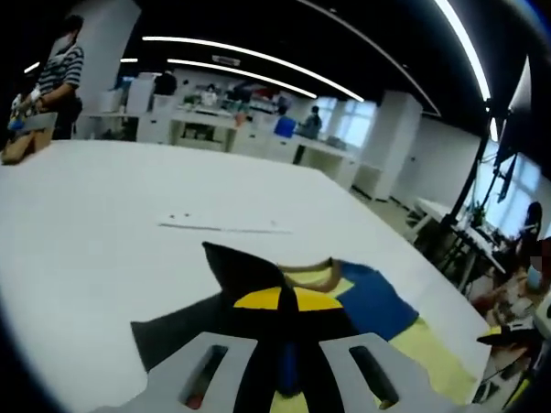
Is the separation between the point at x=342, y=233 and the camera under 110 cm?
Yes.

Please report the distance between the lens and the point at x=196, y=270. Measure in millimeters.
Its depth is about 266 mm.

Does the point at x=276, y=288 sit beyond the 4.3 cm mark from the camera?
Yes.

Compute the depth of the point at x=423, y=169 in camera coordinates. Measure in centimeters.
It's 356.7 cm away.

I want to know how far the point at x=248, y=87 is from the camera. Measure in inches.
About 200.7 in.

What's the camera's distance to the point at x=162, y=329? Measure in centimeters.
Its depth is about 16.4 cm.

